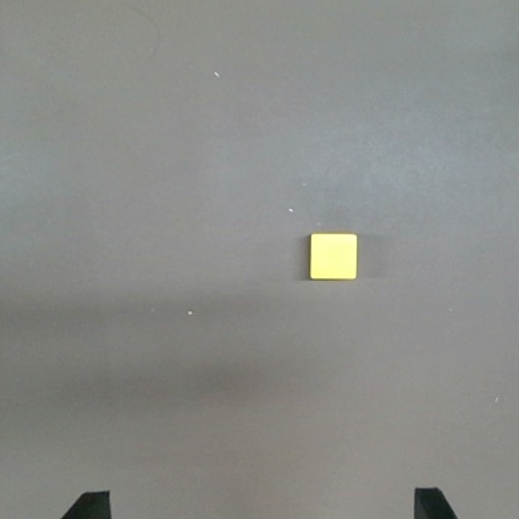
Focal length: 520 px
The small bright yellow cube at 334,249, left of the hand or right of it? Right.
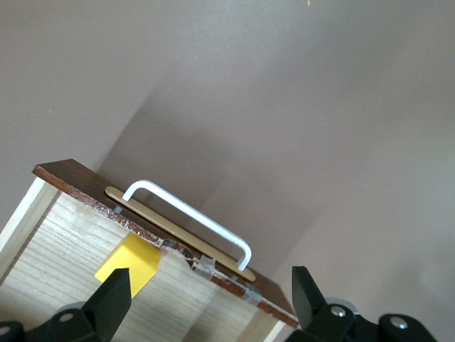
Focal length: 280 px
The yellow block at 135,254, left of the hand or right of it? Left.
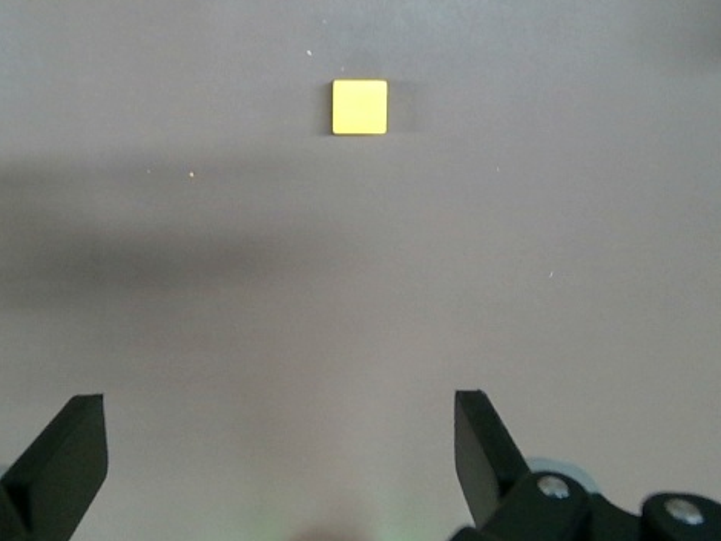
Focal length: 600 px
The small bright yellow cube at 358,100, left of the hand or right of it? Right.
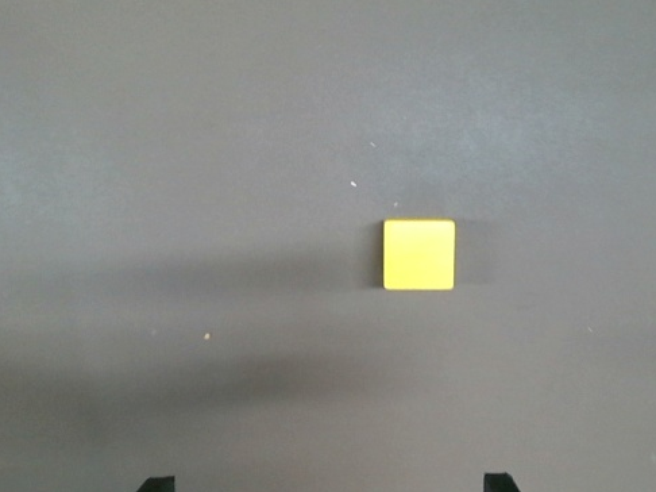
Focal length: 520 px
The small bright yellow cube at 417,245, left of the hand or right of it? Right.
